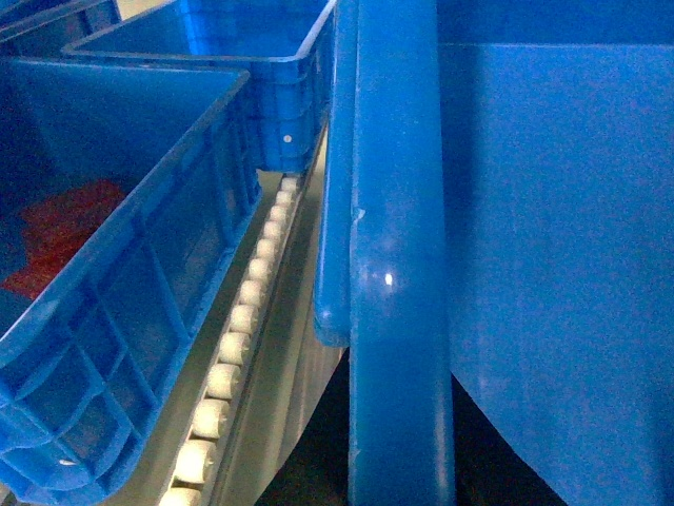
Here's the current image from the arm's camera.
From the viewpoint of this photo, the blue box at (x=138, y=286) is 0.307 m away.
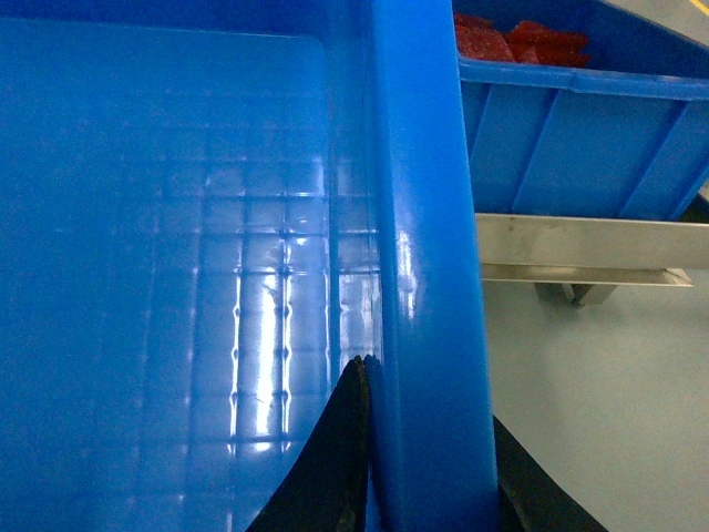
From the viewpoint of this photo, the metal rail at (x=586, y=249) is 0.548 m away.
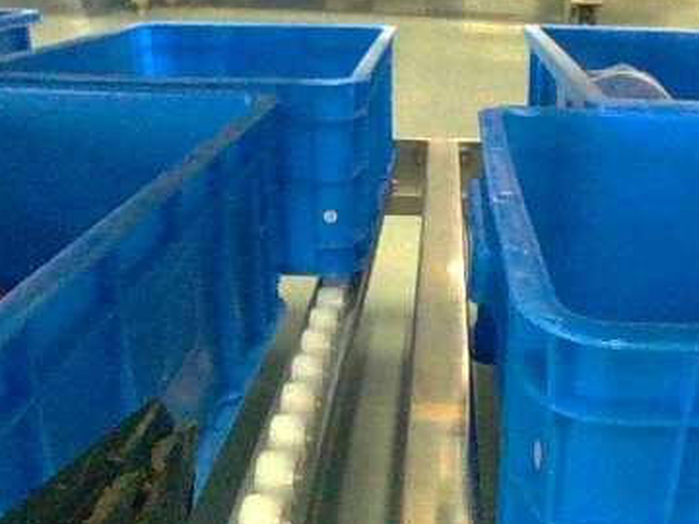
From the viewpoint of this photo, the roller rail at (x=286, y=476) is 0.433 m away.
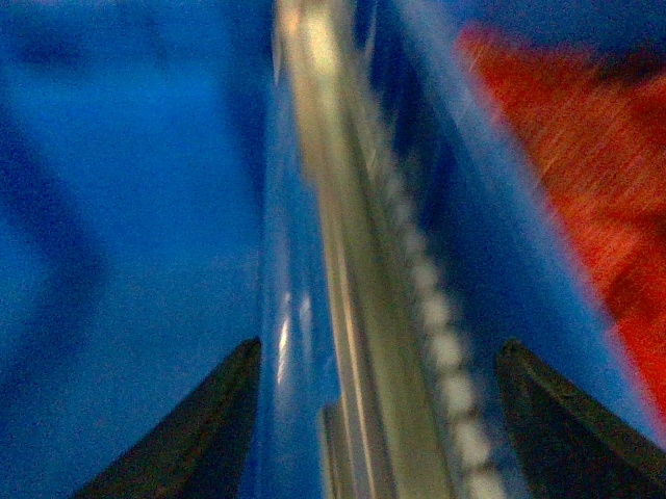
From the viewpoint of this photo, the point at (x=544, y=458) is 0.082 m away.
